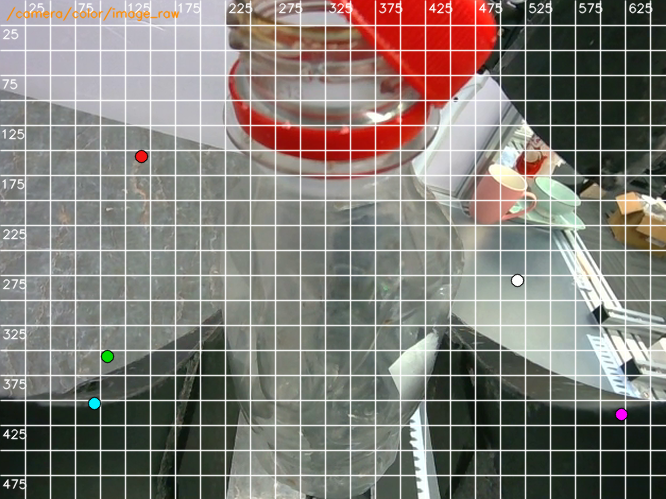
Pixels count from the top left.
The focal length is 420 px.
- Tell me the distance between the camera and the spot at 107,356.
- Approx. 45.1 cm
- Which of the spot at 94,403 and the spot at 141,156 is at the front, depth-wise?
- The spot at 94,403
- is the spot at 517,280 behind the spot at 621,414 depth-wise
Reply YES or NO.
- YES
